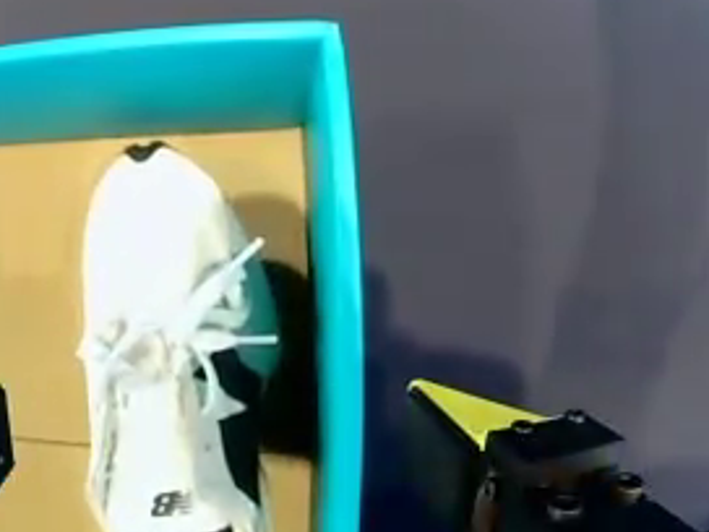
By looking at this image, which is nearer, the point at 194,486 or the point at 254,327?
the point at 194,486

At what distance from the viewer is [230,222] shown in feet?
0.964

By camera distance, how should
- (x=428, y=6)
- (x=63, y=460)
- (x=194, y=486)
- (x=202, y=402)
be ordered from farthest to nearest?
(x=428, y=6), (x=63, y=460), (x=202, y=402), (x=194, y=486)

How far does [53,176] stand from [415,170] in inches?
9.66

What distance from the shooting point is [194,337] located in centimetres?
25.8

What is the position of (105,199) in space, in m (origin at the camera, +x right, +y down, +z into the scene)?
(-0.133, -0.034, 0.274)

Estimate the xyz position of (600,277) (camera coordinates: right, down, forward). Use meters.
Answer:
(0.186, 0.014, 0.385)

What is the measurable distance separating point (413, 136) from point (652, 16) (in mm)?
270

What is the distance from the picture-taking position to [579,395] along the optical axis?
1.247ft

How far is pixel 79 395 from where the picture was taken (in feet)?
1.065

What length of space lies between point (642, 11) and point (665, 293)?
0.235m

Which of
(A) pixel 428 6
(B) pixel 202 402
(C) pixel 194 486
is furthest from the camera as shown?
(A) pixel 428 6

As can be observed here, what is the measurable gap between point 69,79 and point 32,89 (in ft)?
0.083

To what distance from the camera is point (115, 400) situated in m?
0.236

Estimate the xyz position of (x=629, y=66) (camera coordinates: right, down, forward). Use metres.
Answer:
(0.239, -0.149, 0.399)

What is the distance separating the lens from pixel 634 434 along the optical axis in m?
0.388

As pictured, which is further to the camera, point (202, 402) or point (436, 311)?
point (436, 311)

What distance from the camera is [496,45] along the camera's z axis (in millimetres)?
380

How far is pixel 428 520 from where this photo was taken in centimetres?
36.1

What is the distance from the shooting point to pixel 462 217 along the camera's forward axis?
37.0cm

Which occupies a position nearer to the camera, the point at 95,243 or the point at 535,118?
the point at 95,243

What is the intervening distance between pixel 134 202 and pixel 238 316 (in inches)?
3.21

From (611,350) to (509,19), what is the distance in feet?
0.844
